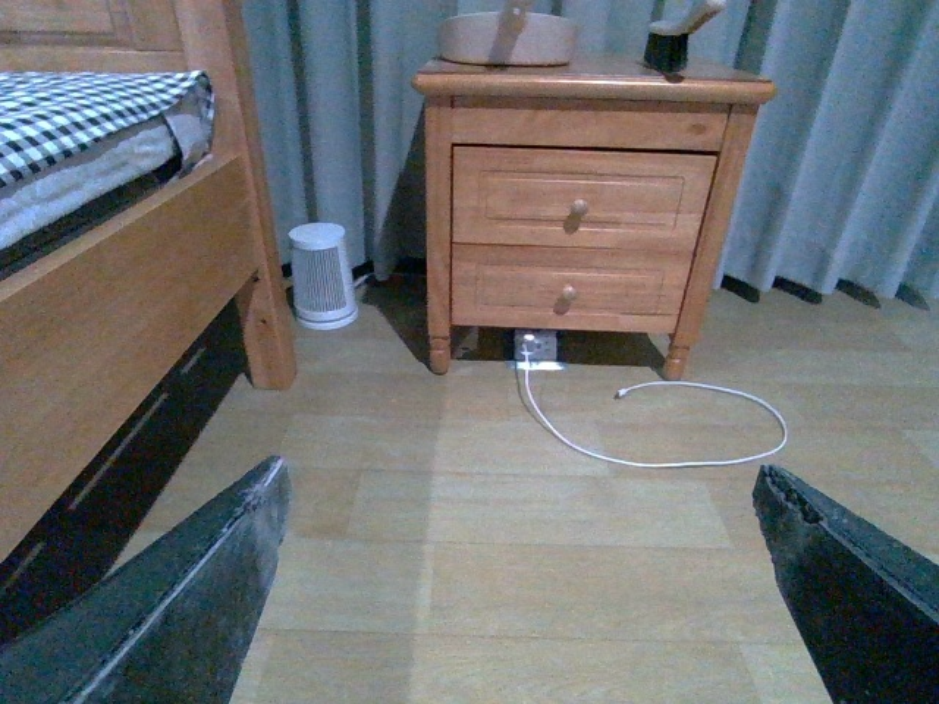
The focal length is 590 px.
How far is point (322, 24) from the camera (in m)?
1.04
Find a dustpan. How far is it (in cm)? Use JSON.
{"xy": [668, 53], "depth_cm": 83.9}
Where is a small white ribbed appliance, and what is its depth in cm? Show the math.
Position in the image: (320, 273)
Opposite edges: (316, 224), (328, 329)
Size in pixels = √((328 − 316)² + (329 − 224)²) = 106 px
Physical size ≈ 20.8 cm
Depth = focal length × physical size ÷ size in pixels = 590 × 20.8 ÷ 106 = 115.8 cm
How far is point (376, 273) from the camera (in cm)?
133.3
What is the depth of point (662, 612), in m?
0.66
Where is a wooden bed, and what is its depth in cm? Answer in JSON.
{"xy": [103, 280], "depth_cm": 50.8}
